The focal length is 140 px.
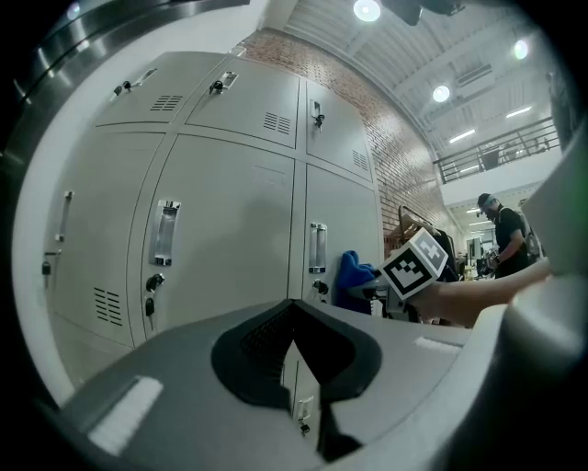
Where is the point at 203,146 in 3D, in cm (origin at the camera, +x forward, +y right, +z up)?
(21.9, -18.0, 17.4)

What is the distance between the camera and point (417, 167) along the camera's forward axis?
2630mm

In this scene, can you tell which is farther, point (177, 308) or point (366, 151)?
point (366, 151)

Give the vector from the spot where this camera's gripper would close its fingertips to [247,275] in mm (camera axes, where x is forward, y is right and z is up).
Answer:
(117, -89, -17)

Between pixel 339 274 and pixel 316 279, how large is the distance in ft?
0.189

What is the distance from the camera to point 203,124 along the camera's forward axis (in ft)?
0.728

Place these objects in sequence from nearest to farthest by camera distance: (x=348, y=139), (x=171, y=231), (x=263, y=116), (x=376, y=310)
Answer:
(x=171, y=231) → (x=263, y=116) → (x=376, y=310) → (x=348, y=139)

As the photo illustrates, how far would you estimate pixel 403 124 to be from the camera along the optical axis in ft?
9.044

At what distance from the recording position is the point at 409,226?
1.053 m

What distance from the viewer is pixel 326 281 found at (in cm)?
29.0

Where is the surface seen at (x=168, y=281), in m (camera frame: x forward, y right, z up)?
(0.172, -0.202, -0.075)

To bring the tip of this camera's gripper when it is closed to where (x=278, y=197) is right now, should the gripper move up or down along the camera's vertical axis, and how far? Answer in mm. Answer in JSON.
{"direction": "up", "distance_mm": 128}

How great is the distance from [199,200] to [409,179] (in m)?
3.220

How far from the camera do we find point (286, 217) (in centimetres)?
27.2

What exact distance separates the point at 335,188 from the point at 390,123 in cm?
377.5

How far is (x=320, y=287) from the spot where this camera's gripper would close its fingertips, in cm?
17.6

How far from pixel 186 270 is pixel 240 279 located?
91 millimetres

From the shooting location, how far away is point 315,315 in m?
0.080

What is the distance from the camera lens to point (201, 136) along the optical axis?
21.9 cm

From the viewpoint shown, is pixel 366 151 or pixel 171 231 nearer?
pixel 171 231

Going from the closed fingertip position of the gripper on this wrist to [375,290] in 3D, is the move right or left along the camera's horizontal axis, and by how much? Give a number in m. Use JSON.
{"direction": "right", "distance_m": 0.134}

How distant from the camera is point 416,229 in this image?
106.1cm

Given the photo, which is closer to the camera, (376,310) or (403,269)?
(403,269)

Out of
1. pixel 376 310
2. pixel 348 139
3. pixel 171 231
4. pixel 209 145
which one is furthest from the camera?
pixel 348 139

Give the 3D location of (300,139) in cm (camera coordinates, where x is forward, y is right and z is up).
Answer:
(32.1, 1.7, 24.8)

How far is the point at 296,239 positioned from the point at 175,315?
257 millimetres

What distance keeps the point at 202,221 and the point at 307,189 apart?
0.220 m
